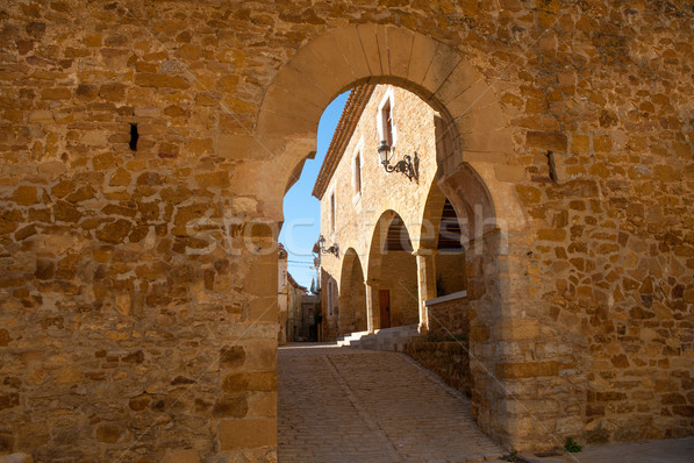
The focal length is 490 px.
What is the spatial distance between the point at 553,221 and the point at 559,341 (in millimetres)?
1098

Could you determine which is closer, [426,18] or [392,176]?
[426,18]

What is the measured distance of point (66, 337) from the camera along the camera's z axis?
3.58m

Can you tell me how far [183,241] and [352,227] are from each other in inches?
415

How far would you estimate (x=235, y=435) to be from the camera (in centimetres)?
360

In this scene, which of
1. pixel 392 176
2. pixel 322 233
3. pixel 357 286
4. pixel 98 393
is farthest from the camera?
pixel 322 233

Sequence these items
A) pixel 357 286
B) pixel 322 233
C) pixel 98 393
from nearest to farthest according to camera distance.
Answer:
pixel 98 393 < pixel 357 286 < pixel 322 233

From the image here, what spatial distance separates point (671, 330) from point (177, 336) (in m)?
4.51

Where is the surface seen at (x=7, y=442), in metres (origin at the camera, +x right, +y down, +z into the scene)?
(-2.33, 1.45, 3.38)

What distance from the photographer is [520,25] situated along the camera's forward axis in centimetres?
488

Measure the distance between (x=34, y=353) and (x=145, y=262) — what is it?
3.20 feet

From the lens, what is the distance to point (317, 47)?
4359mm

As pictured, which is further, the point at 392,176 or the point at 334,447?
the point at 392,176

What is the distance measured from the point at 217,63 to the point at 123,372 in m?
2.57

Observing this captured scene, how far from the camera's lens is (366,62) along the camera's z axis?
14.7ft

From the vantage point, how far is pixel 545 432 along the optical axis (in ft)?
13.7

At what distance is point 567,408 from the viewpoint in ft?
14.1

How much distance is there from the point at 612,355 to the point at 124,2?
528 cm

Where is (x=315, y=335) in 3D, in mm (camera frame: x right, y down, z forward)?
(-1600, 5300, 25092)

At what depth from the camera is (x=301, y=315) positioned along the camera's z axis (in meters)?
28.2

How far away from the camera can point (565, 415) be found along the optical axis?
427 cm

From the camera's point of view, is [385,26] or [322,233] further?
[322,233]

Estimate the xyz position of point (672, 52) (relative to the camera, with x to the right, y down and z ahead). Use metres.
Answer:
(3.49, -1.92, 5.29)
